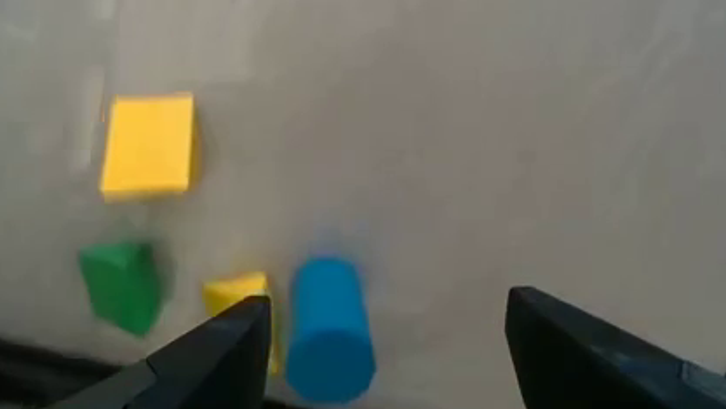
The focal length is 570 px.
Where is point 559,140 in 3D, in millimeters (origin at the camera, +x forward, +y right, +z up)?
(230, 77, 25)

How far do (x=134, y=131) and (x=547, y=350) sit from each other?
162 millimetres

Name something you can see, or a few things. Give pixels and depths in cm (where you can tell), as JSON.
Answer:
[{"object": "larger yellow block", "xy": [148, 145], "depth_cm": 19.4}, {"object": "green block", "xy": [119, 282], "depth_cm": 20.9}, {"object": "small yellow block", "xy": [232, 291]}, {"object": "blue cylinder", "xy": [329, 328], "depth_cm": 17.9}]

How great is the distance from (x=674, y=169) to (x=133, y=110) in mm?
216

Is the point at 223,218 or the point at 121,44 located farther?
the point at 223,218

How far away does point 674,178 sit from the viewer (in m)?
0.241

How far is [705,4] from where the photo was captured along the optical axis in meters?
0.222

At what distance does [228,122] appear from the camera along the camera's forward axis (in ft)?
0.695

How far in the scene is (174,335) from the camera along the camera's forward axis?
9.19 inches

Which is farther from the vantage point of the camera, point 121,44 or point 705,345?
point 705,345

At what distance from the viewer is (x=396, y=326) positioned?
245 millimetres

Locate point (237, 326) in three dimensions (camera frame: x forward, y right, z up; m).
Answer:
(0.083, -0.019, -0.018)

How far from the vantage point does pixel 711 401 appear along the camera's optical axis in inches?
2.54

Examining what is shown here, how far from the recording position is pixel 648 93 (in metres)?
0.229

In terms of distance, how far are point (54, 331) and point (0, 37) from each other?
0.119 m

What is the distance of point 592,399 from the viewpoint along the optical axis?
0.078 metres

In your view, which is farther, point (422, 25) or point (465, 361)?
point (465, 361)

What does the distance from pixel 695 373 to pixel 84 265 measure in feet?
0.679
